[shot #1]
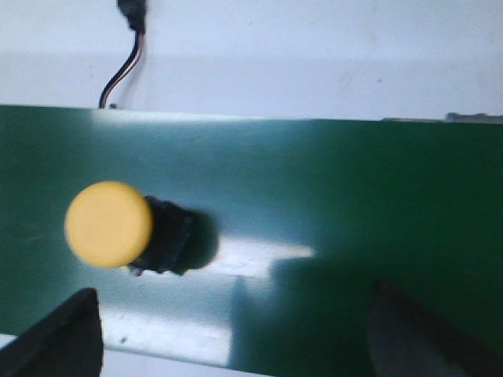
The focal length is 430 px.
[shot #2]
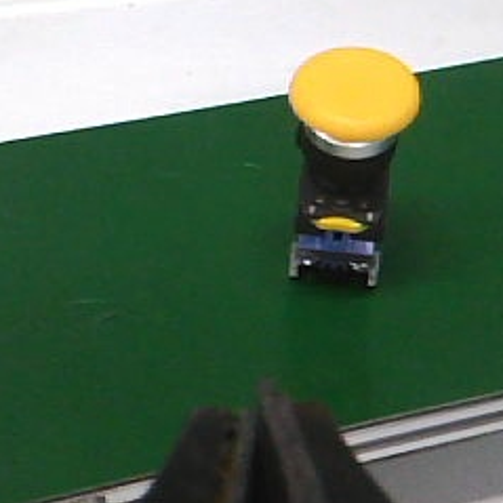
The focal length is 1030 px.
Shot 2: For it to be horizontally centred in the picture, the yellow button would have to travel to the left.
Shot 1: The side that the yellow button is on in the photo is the left.
